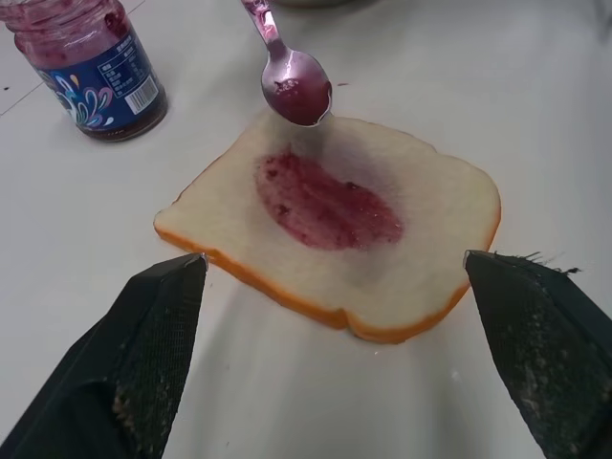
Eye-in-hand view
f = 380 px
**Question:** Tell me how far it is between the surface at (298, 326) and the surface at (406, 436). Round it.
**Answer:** 2 inches.

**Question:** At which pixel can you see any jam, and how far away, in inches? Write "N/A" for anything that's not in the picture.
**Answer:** (326, 202), 6 inches

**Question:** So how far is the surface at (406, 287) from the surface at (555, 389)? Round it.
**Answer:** 3 inches.

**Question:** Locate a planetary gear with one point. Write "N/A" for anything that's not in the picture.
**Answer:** N/A

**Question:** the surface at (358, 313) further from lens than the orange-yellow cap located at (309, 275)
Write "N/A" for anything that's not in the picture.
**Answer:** N/A

